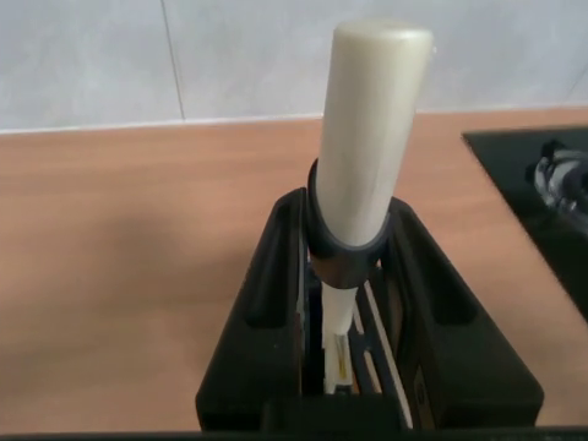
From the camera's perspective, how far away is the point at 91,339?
43.9 cm

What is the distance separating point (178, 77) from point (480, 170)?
54.1cm

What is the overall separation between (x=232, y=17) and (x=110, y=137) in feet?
0.876

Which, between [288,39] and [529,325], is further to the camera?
[288,39]

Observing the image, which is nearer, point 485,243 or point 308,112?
point 485,243

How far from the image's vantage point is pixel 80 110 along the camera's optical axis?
0.673 meters

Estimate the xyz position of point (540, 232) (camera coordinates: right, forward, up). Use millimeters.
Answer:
(388, 592, -18)

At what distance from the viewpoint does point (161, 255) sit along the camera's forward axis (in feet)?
1.686

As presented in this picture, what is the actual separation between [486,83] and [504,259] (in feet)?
1.346

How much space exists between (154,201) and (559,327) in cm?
57.8

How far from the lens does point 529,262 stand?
56.2 centimetres

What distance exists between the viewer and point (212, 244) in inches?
20.91

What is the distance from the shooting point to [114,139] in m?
0.641

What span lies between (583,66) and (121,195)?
36.49 inches

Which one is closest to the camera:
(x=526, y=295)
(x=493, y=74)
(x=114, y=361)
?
(x=114, y=361)

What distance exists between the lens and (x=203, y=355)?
1.436 ft

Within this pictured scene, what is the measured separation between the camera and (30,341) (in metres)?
0.432

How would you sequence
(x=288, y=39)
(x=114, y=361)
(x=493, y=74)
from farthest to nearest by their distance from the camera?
(x=493, y=74) > (x=288, y=39) > (x=114, y=361)

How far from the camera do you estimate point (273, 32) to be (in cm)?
62.1

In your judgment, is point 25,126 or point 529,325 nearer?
point 529,325

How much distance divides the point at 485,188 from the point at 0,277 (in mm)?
706

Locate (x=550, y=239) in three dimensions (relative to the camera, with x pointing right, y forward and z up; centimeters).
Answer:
(39.8, 58.3, -2.9)

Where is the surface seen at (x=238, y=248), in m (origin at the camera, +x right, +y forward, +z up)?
(-0.072, 0.529, -0.036)
